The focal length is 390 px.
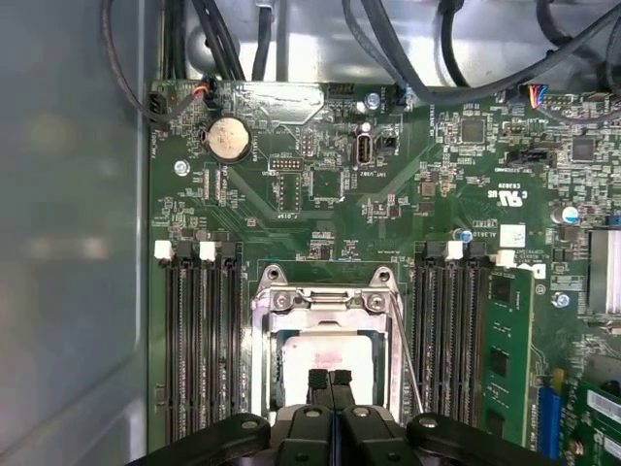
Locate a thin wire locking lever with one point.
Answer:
[408, 354]

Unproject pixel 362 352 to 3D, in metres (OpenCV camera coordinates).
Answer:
(0.026, 0.056, 0.188)

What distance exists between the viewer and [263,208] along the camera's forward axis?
0.634ft

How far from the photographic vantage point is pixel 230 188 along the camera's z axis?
19.3 cm

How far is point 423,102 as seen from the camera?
19.4 cm

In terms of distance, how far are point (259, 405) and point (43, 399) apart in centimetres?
10.1

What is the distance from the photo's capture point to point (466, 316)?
19.3 centimetres

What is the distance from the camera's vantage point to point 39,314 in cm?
11.6

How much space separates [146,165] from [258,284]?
0.267 ft

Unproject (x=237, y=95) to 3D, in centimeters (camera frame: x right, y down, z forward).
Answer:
(-3.5, -7.1, 19.2)

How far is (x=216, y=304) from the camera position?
19.2 centimetres

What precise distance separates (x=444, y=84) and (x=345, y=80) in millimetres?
53

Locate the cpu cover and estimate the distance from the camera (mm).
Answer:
(325, 302), 189 mm

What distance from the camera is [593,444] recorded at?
0.167 metres

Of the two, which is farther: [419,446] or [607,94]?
[607,94]

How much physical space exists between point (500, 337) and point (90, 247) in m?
0.180

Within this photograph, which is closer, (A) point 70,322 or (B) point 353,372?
(A) point 70,322

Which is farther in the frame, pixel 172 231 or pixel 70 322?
pixel 172 231

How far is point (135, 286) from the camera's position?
18.4cm
